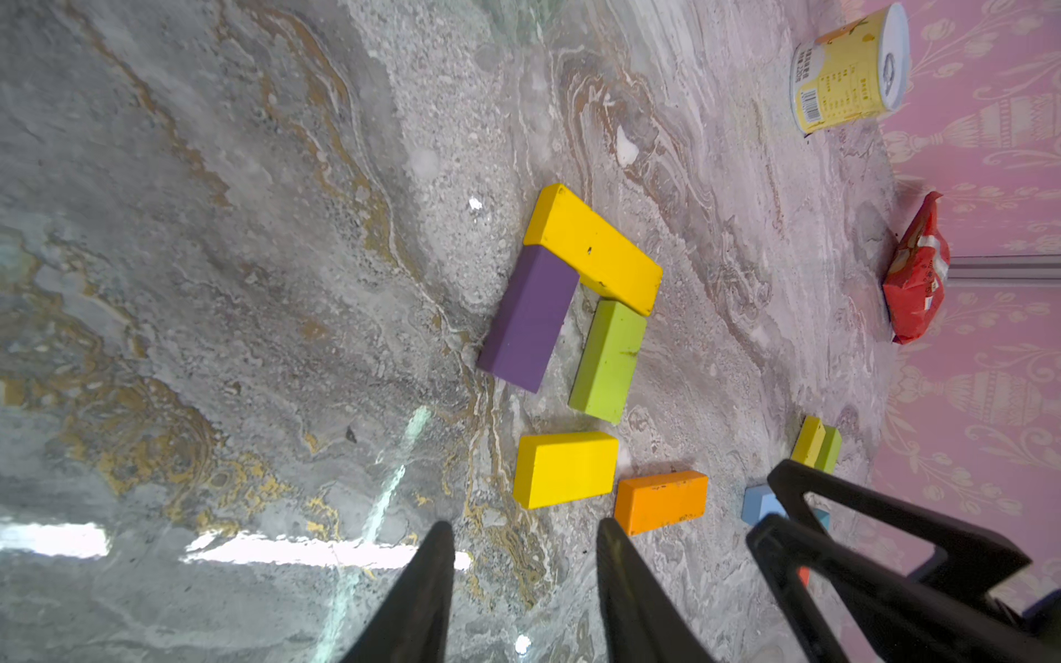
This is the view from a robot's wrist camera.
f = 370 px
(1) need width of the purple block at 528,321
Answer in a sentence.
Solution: The span of the purple block at 528,321 from edge to edge is 0.031 meters.
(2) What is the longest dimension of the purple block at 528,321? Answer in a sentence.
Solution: From one end to the other, the purple block at 528,321 is roughly 0.059 meters.
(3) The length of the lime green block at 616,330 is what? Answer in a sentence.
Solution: Based on the photo, the length of the lime green block at 616,330 is estimated at 0.059 meters.
